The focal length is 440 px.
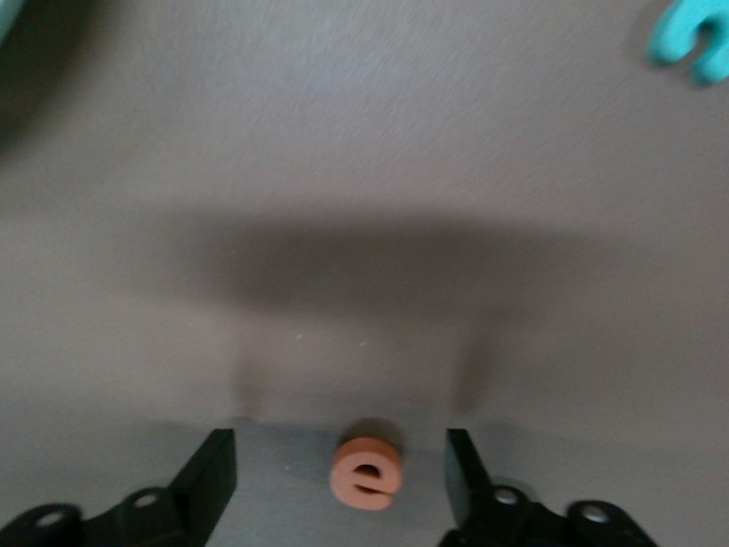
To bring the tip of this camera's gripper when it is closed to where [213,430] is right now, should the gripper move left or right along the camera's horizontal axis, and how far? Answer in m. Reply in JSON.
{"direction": "left", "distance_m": 0.043}

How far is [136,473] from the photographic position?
0.533 feet

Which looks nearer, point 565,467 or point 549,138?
point 549,138

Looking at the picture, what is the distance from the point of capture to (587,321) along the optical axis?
14.7 centimetres

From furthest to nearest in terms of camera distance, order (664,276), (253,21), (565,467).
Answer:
(565,467) > (664,276) > (253,21)

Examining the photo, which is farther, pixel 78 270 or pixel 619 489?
pixel 619 489

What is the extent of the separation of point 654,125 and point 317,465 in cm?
15.8

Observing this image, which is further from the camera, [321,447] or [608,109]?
[321,447]

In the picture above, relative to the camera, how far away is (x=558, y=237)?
5.47 inches

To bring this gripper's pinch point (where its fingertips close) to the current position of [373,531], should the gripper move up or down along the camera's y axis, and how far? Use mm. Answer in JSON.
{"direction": "down", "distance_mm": 37}

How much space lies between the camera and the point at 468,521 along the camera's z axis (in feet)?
0.33

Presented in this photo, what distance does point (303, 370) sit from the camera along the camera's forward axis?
151 millimetres

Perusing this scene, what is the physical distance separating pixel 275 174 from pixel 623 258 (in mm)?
113

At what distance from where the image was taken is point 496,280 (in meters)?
0.14

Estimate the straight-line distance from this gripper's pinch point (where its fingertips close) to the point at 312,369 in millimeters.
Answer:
35

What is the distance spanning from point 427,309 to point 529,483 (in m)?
0.08

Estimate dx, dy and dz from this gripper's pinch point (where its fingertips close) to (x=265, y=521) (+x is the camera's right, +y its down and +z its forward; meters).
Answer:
(-0.029, 0.032, 0.005)

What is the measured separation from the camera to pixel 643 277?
143 millimetres

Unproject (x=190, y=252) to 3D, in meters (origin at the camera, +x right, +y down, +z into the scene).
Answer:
(-0.056, -0.008, 0.139)

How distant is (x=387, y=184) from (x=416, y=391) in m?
0.07

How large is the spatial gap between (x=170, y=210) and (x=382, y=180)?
66 millimetres

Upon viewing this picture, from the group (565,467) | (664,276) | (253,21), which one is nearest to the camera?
(253,21)

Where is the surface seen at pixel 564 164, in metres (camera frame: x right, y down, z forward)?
(0.059, -0.034, 0.133)

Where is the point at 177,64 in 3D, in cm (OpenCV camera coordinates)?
(-5.4, -6.0, 12.3)

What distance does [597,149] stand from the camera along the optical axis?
132mm

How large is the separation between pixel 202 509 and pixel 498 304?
108 millimetres

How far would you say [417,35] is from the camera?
0.12 metres
